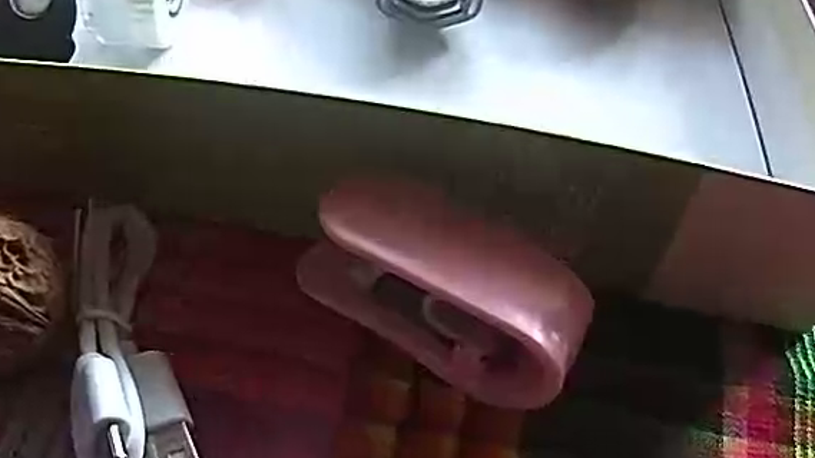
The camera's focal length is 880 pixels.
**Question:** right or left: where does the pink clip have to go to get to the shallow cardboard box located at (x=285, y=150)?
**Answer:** Left.

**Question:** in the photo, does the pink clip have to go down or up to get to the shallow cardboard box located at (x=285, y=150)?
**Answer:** Up.

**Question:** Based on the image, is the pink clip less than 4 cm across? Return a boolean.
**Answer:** True

